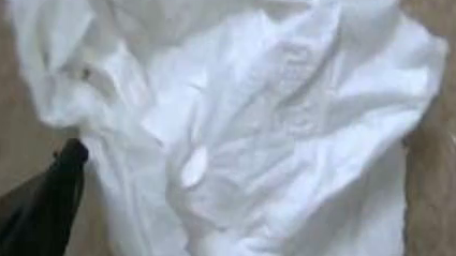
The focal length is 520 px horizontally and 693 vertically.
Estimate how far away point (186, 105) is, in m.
0.12
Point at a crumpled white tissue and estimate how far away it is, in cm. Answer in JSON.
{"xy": [235, 204], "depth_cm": 11.6}
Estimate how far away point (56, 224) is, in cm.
10.7
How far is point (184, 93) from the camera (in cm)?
12.2
